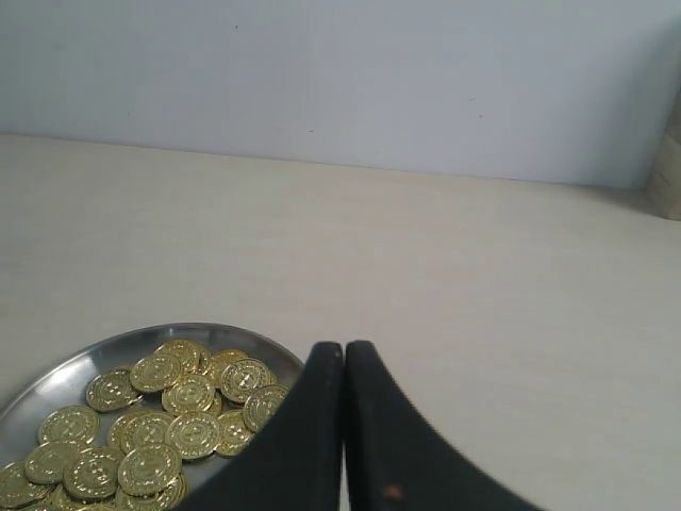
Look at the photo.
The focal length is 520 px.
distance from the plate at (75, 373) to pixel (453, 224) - 14.7 in
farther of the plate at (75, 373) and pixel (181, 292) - pixel (181, 292)
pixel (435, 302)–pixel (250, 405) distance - 7.1 in
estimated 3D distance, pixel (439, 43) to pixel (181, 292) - 14.4 in
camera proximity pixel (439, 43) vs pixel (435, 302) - pixel (435, 302)
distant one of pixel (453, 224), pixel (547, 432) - pixel (453, 224)
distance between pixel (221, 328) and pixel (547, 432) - 9.3 in
